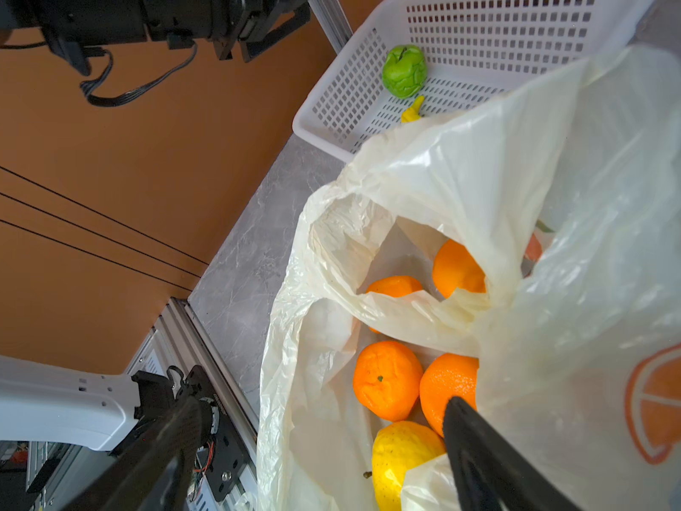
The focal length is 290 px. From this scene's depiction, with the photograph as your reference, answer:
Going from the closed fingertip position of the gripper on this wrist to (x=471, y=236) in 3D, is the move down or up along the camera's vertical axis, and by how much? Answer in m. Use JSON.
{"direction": "up", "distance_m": 0.056}

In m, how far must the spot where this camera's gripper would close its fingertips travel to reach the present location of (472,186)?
0.09

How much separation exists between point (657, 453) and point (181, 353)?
63.4 centimetres

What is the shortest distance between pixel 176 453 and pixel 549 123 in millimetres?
147

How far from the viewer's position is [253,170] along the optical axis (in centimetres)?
67.4

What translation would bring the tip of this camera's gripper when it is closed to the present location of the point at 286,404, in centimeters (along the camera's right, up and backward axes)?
(-4.1, -7.0, -15.0)

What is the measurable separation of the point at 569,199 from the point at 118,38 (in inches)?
10.63

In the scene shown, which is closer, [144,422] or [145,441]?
[145,441]

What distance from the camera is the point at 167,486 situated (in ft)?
0.26

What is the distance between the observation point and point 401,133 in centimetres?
12.5

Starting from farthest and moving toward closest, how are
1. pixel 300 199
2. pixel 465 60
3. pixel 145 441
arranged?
1. pixel 300 199
2. pixel 465 60
3. pixel 145 441

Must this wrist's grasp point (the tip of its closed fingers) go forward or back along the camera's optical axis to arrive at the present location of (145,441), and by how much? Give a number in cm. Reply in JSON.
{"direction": "back", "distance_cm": 2.5}

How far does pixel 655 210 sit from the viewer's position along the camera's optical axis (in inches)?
3.75

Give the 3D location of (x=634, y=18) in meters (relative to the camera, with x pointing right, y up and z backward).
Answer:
(0.255, 0.192, -0.262)

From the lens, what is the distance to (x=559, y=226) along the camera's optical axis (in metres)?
0.12

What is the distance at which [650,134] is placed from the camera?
0.297 ft

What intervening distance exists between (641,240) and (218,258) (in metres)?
0.64

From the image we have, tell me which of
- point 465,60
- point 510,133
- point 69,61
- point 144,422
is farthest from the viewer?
point 465,60

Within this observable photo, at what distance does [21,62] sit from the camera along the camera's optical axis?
1.253 feet

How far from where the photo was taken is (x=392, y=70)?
0.46 meters

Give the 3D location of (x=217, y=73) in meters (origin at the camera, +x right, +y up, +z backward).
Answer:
(-0.248, 0.342, -0.552)

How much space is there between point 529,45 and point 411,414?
43.7cm

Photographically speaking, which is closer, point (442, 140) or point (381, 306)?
point (442, 140)

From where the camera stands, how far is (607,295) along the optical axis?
0.357 ft

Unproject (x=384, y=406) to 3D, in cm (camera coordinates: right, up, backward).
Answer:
(4.3, -14.0, -29.2)

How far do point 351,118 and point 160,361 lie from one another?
1.971ft

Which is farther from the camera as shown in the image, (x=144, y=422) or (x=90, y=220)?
(x=90, y=220)
